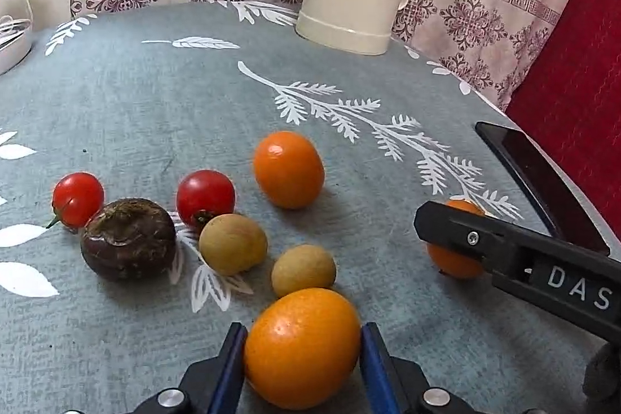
Question: The smooth orange — how wide is it in reality? Give it in centimetres. No need to be exact.
Answer: approximately 4 centimeters

Question: Tell me how far into the scene the smooth orange sits, measured from the camera. Give it in centimetres. No need to be exact.
Answer: approximately 10 centimeters

